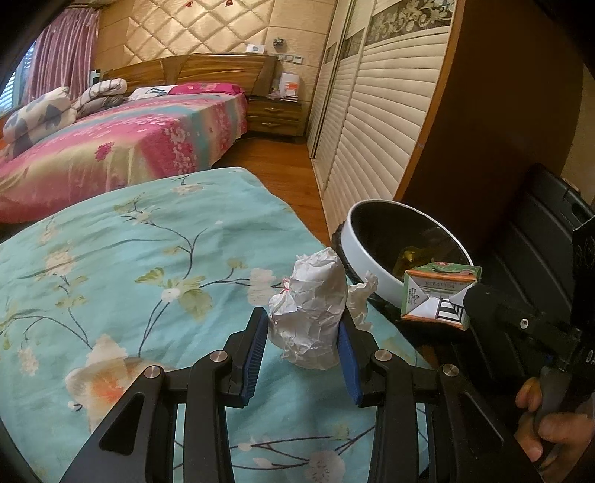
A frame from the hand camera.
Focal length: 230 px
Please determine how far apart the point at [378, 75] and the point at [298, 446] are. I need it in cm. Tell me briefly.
~96.6 centimetres
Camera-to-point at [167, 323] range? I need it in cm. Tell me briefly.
Approximately 16.4 centimetres.
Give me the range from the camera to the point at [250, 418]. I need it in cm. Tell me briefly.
The depth is 12.6 centimetres.
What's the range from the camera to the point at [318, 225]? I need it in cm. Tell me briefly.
It's about 113.2 centimetres away.
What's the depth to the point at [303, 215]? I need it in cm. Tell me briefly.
117.6 centimetres from the camera.
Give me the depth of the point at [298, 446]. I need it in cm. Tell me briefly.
Depth: 11.7 centimetres.
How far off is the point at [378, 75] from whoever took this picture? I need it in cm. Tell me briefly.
Estimated at 61.8 centimetres.
